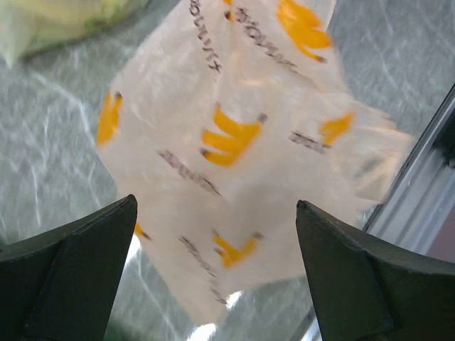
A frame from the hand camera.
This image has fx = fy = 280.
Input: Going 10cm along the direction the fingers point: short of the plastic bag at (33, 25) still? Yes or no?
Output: yes
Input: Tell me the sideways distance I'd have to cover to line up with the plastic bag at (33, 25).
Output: Just about 24cm left.
